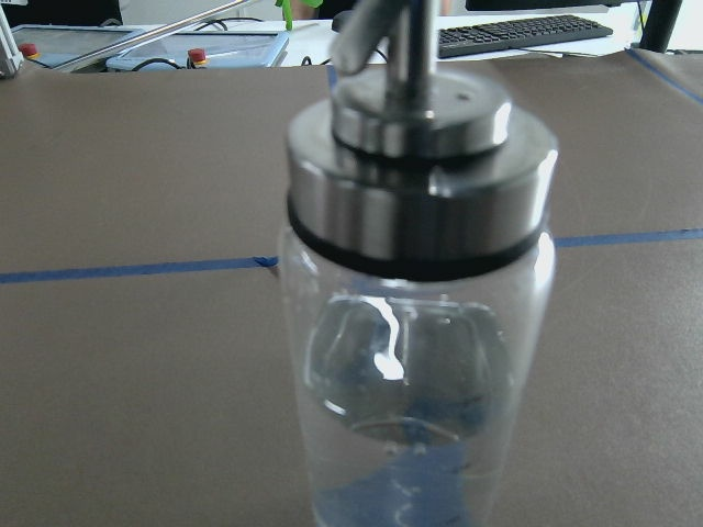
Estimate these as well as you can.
* **pixel (493, 253) z-depth (inches):** 3.6
* **depth at pixel (189, 254) (inches):** 13.4
* **real distance the bottle located at (417, 362) to pixel (389, 371) (inches):** 0.3
